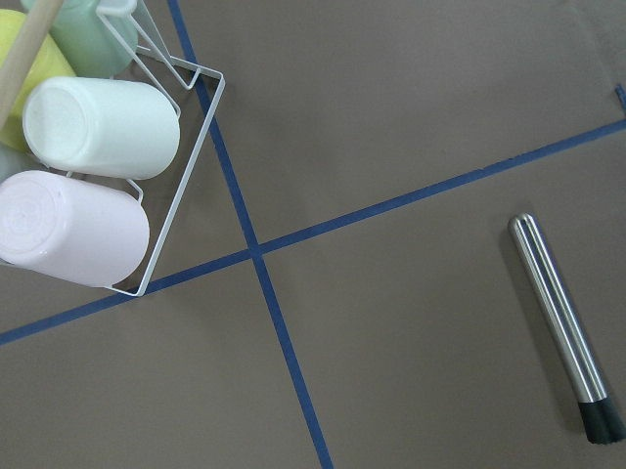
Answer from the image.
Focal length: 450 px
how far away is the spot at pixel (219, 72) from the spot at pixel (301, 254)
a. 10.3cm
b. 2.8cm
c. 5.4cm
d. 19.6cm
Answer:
d
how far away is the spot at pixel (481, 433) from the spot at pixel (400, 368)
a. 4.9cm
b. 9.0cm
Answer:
b
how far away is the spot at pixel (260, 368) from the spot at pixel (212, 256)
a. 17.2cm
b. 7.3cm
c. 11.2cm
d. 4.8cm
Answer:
c
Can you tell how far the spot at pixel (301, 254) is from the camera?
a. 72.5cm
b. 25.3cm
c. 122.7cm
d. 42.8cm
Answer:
d
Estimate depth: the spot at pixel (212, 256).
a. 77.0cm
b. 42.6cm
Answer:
b
